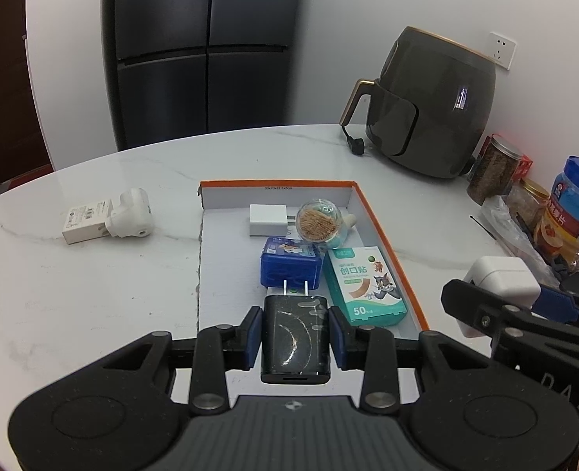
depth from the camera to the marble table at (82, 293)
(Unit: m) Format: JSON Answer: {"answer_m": 0.284}
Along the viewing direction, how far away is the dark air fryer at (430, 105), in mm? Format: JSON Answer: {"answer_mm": 446}
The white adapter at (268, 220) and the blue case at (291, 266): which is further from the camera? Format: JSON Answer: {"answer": "white adapter"}
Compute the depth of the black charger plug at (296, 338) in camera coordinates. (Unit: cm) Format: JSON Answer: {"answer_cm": 13.0}
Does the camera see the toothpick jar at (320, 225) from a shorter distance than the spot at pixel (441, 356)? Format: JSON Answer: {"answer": false}
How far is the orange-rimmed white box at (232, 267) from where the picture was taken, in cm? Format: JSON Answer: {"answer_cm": 34.0}
